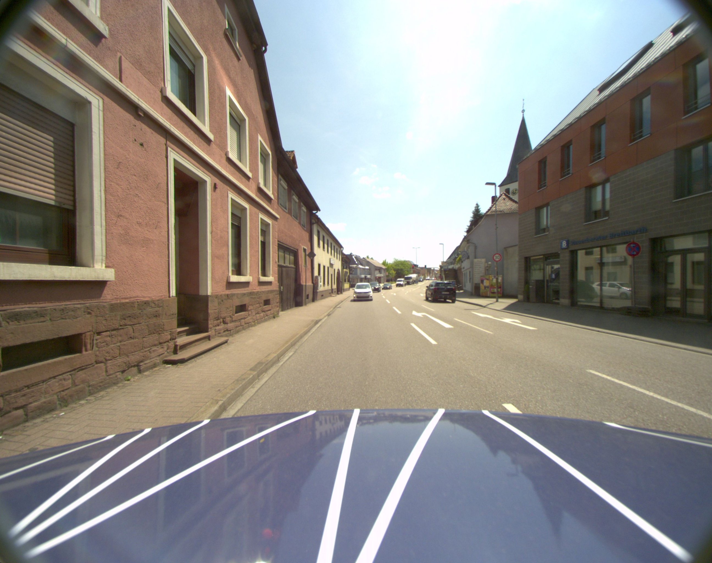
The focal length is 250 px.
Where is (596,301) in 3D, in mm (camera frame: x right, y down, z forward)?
(11744, 863, 12276)

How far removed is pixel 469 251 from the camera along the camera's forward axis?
84.6 ft

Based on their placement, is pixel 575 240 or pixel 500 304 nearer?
pixel 575 240

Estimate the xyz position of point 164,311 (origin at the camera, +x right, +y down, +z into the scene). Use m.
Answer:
(-3.28, 0.46, 4.26)

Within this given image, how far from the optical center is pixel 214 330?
18.8 ft

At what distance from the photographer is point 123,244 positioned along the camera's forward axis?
3.55 m

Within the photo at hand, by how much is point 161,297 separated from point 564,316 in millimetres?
13785

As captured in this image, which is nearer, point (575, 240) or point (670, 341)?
point (670, 341)

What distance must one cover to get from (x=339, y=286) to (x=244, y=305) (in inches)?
1027

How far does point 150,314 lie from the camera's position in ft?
13.1

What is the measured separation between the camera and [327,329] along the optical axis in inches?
360

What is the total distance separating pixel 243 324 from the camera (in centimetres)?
721

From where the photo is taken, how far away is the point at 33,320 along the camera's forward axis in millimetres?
2575

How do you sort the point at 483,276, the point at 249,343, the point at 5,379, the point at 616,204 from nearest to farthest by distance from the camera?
the point at 5,379 → the point at 249,343 → the point at 616,204 → the point at 483,276

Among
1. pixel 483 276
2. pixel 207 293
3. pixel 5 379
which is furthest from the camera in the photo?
pixel 483 276

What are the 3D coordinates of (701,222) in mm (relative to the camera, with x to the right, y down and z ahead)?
(11141, -1991, 8084)

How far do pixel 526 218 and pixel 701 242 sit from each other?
8.70 m

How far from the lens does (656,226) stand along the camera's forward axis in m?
9.33

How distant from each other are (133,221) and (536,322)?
40.4ft

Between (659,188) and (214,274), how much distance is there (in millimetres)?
15234

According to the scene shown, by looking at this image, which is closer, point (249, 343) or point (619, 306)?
point (249, 343)

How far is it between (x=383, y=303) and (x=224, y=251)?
12581mm

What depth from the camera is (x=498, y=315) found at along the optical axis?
11.7m
